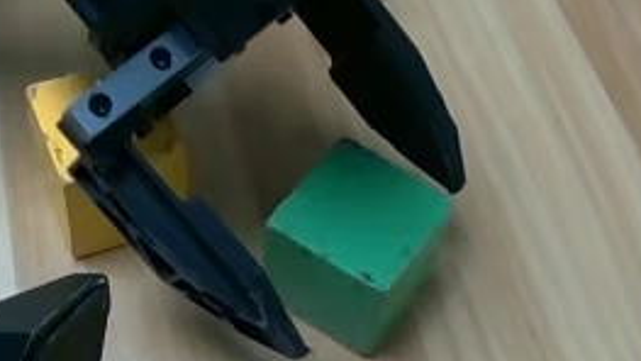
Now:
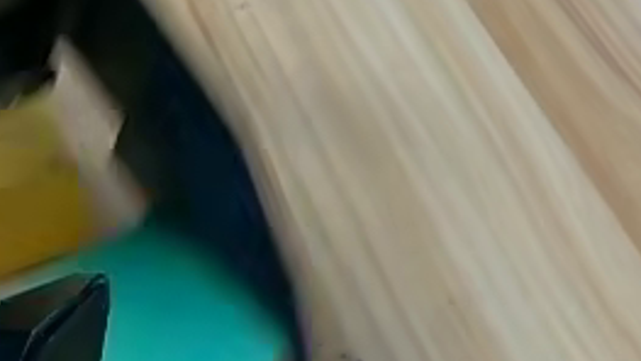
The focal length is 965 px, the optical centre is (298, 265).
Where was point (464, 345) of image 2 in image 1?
out of view
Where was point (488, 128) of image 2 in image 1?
[585, 165]
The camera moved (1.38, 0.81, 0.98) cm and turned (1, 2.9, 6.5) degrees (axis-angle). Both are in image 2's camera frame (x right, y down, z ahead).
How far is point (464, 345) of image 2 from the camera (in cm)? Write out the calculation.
Same point in image 1: out of view, so can't triangulate
Depth by eye ≈ 28.3 cm
